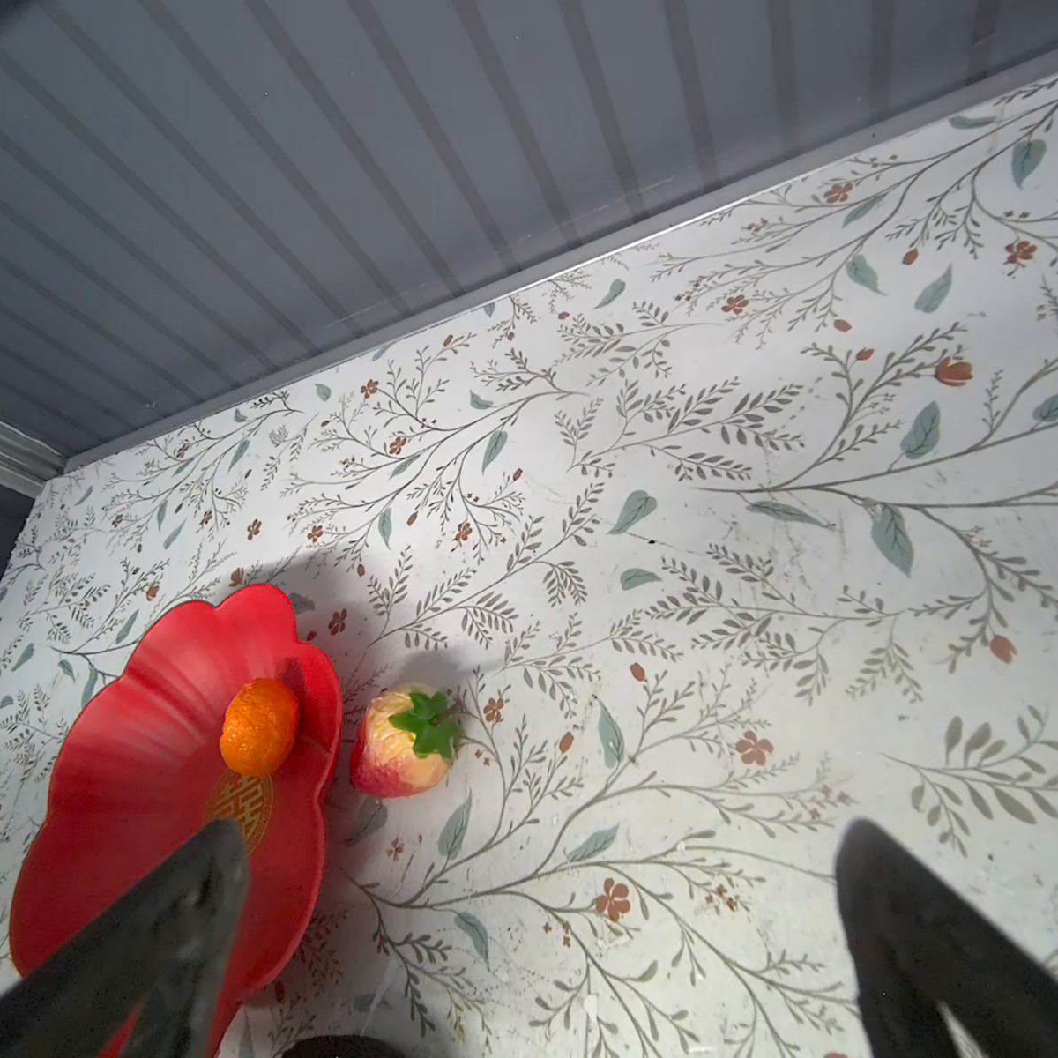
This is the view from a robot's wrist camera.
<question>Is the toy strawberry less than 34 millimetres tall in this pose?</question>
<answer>No.</answer>
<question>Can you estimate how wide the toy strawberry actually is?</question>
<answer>50 millimetres.</answer>
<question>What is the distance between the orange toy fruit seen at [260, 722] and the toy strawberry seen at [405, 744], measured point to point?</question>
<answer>113 millimetres.</answer>
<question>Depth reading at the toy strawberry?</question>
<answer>295 millimetres.</answer>
